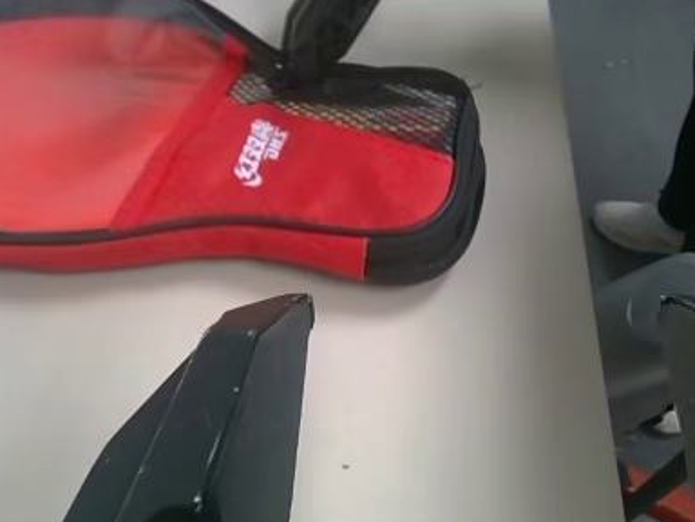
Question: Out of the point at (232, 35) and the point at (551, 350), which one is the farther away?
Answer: Farther: the point at (232, 35)

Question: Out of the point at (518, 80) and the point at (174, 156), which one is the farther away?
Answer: Farther: the point at (518, 80)

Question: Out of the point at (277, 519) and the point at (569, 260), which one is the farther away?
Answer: Farther: the point at (569, 260)

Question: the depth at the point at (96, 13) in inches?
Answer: Maybe 12.5 in.

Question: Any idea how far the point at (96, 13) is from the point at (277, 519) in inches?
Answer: My estimate is 11.4 in.

